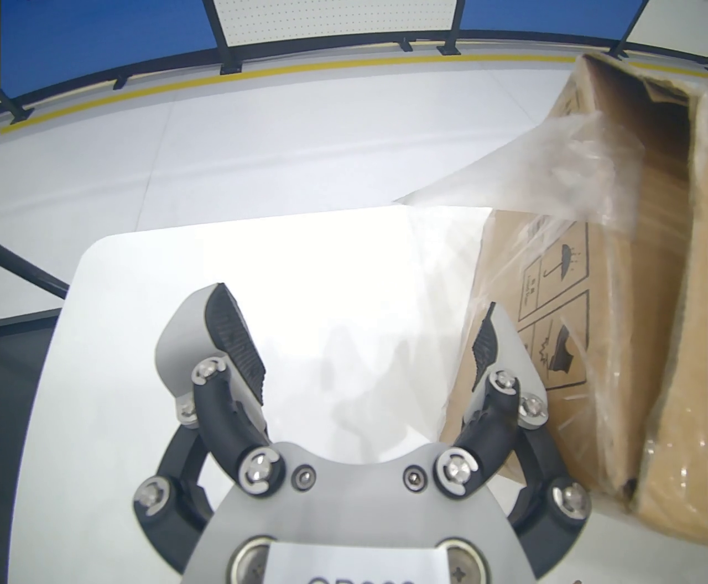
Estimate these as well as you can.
(1) Depth reading at pixel (392, 446), in inches? Roughly is fine. Use a full sentence.
Solution: In camera coordinates, pixel (392, 446) has a depth of 8 inches.
(2) Depth reading at pixel (425, 400), in inches? Roughly is fine. Use a full sentence.
Solution: In camera coordinates, pixel (425, 400) has a depth of 9 inches.
(3) Depth reading at pixel (393, 35), in inches? Roughly is fine. Use a full sentence.
Solution: In camera coordinates, pixel (393, 35) has a depth of 65 inches.
(4) Depth reading at pixel (618, 59), in inches? Roughly is fine. Use a full sentence.
Solution: In camera coordinates, pixel (618, 59) has a depth of 74 inches.
(5) Depth reading at pixel (473, 151), in inches? Roughly is fine. Use a full sentence.
Solution: In camera coordinates, pixel (473, 151) has a depth of 51 inches.
(6) Depth reading at pixel (360, 287), in inches? Roughly is fine. Use a full sentence.
Solution: In camera coordinates, pixel (360, 287) has a depth of 10 inches.
